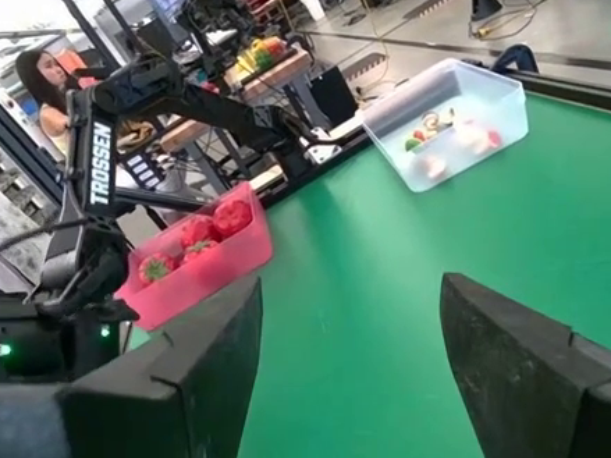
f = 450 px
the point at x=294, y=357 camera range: 19.4 inches
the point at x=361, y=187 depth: 28.3 inches
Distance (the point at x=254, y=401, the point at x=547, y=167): 16.5 inches
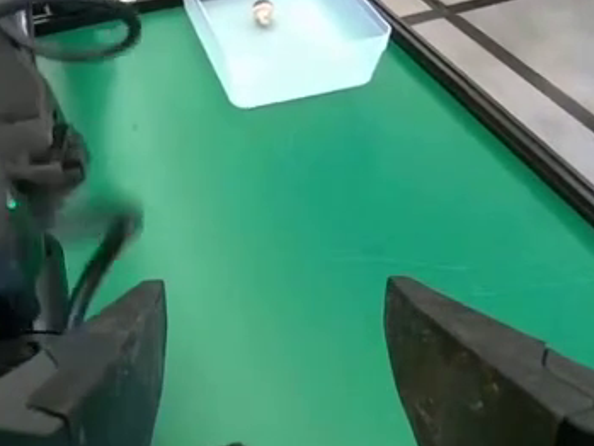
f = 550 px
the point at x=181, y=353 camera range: 17.0 inches
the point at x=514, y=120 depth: 24.9 inches
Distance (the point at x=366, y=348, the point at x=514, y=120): 12.8 inches
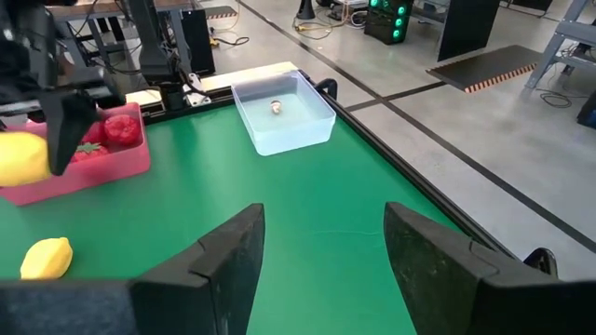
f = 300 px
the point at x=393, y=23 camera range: 137.9 inches
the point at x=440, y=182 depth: 72.4 inches
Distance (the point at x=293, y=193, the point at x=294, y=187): 0.6 inches
